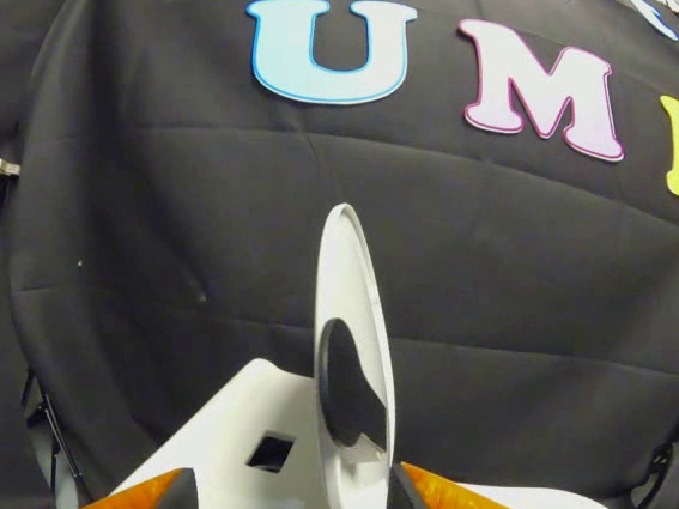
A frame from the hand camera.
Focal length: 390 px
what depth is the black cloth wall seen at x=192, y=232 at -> The depth is 69.8 cm.
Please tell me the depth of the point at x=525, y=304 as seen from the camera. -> That's 71.3 cm.
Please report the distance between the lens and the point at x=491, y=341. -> 72.1 cm, roughly.
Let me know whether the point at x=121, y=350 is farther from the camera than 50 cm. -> Yes.
